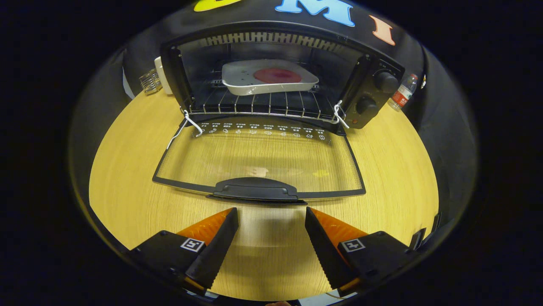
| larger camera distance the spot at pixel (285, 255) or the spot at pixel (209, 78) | the spot at pixel (209, 78) |
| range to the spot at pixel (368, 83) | 0.13 m |
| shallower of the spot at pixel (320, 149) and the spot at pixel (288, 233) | the spot at pixel (288, 233) |
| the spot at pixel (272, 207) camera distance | 0.15 m |
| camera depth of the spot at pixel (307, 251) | 0.12 m |
